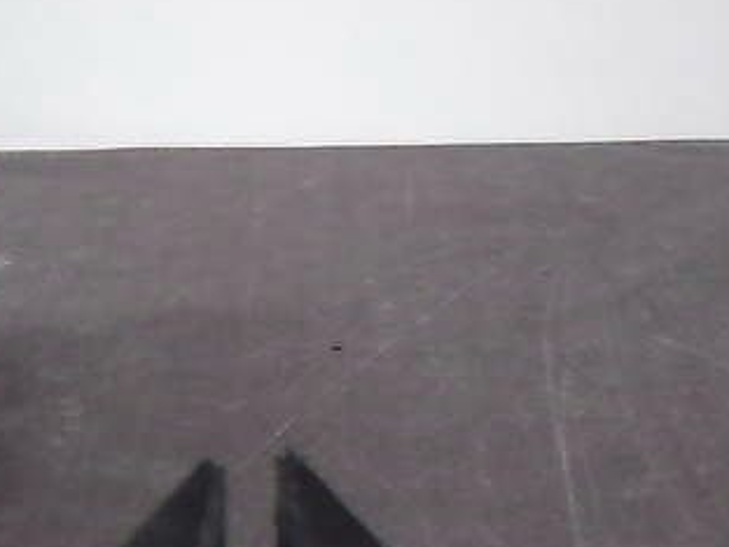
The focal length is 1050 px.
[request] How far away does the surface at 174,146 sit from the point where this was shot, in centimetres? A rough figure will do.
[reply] approximately 74 centimetres
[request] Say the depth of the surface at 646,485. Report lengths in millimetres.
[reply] approximately 400 millimetres
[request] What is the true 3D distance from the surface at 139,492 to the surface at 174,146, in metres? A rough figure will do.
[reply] approximately 0.40 metres
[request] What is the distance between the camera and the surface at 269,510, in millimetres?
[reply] approximately 372 millimetres
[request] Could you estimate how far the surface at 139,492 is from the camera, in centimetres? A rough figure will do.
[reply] approximately 38 centimetres
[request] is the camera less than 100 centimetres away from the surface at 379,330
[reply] yes
